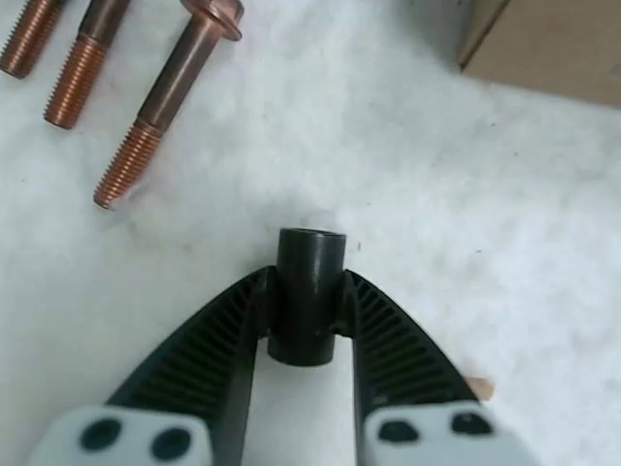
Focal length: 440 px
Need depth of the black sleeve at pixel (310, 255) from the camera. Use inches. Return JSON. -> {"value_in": 4.7}
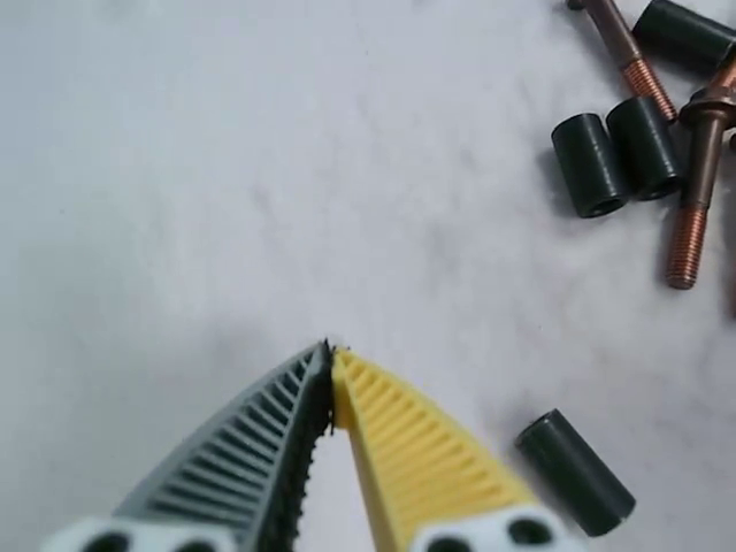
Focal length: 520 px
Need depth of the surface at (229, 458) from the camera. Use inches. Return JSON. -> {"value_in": 3.6}
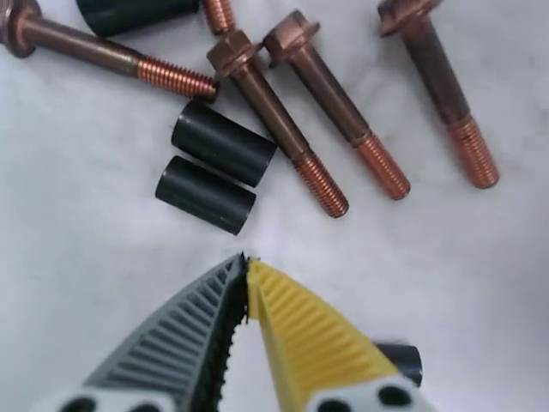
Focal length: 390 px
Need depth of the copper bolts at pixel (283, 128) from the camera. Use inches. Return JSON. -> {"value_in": 5.5}
